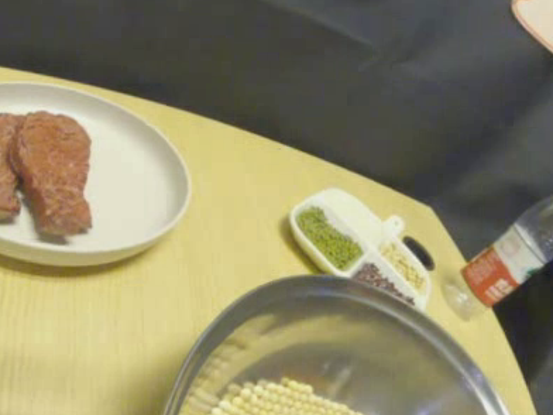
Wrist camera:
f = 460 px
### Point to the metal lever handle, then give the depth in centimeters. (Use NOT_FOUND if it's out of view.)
NOT_FOUND

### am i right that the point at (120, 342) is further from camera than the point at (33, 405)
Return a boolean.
true

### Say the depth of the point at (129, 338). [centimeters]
Its depth is about 24.3 cm.

